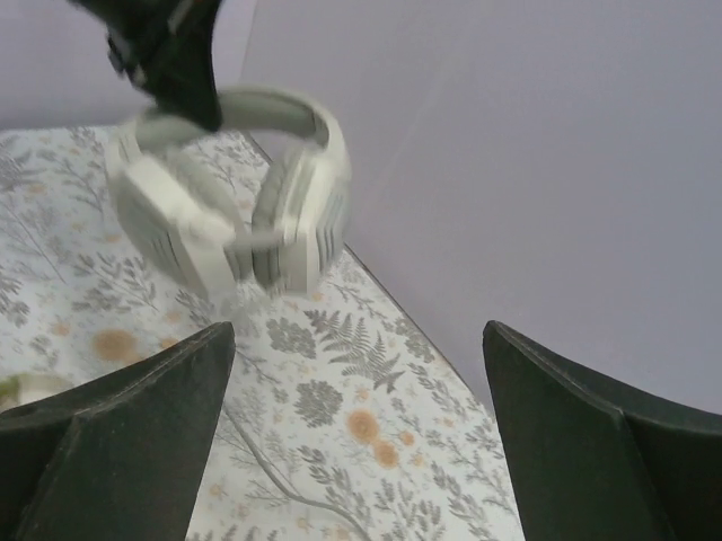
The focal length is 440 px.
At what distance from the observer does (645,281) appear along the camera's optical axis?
0.467m

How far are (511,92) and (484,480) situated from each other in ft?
1.525

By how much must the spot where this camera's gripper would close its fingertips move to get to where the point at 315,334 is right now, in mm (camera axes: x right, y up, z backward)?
(-59, -58, -434)

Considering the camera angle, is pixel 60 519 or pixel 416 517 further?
pixel 416 517

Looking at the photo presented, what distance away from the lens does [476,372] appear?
640 millimetres

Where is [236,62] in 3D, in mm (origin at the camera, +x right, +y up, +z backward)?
(-231, 392, -811)

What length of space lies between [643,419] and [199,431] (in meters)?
0.101

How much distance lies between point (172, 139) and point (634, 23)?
1.461 ft

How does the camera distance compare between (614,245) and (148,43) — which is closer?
(148,43)

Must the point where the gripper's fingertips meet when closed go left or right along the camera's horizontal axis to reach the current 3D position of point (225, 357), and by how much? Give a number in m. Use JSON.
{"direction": "left", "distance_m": 0.041}

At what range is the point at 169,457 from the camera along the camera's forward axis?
9.9 cm

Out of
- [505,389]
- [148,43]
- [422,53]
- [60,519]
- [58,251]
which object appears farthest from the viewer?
[422,53]

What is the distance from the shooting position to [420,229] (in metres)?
0.651

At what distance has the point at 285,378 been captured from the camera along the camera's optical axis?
522 mm

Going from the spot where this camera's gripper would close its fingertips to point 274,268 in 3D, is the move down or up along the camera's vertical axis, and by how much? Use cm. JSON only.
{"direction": "up", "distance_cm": 2.3}

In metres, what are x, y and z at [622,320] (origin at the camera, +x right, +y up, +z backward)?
(0.292, -0.051, -0.493)

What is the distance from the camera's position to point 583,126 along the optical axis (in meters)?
0.471

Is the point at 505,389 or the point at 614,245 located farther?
the point at 614,245

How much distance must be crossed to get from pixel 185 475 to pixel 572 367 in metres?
0.096

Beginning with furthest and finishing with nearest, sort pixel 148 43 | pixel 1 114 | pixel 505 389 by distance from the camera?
1. pixel 1 114
2. pixel 148 43
3. pixel 505 389

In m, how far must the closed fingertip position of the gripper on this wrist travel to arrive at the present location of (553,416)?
0.071

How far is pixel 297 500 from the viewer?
0.435 metres

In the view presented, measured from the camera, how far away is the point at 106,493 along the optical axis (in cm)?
7.5

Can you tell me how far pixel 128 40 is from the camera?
12.21 inches

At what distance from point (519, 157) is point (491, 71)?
4.20 inches

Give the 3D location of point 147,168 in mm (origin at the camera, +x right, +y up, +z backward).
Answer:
(-132, 66, -271)

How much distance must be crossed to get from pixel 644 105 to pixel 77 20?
27.91 inches
